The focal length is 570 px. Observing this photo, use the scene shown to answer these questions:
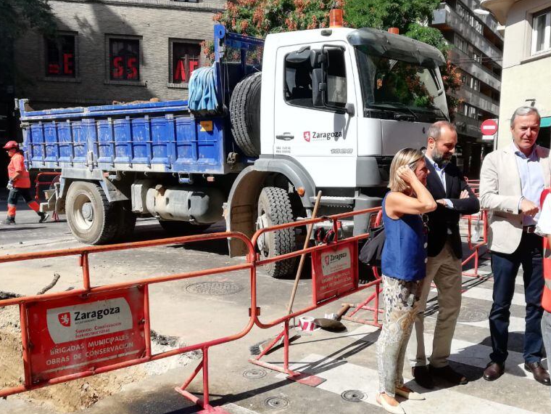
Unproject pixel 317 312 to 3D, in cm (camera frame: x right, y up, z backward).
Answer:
(47, -117, -633)

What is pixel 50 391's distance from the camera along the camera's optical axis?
5.09 m

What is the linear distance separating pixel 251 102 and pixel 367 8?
48.7ft

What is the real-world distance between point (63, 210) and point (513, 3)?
17.5 m

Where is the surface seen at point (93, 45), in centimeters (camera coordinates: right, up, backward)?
(-891, 789, -2892)

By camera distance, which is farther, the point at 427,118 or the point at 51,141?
the point at 51,141

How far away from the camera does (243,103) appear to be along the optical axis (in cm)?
829

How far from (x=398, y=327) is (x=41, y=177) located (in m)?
19.6

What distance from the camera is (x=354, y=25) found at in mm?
21178

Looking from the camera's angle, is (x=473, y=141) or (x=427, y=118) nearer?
(x=427, y=118)

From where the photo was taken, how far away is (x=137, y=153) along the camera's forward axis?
10.2 meters

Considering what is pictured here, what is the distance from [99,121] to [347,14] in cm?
1342

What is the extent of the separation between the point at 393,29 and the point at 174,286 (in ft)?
15.4

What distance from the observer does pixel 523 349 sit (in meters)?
4.88

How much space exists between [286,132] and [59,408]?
4.35m

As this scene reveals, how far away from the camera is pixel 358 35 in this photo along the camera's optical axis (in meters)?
7.03

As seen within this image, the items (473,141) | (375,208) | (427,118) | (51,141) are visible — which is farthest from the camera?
(473,141)

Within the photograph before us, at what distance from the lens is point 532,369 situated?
438cm

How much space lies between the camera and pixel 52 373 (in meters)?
3.49

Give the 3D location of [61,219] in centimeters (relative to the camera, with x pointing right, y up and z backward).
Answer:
(-573, -35, -1574)

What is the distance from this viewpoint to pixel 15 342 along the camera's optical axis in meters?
5.86

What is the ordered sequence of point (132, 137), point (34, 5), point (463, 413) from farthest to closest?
1. point (34, 5)
2. point (132, 137)
3. point (463, 413)

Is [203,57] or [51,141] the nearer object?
[51,141]
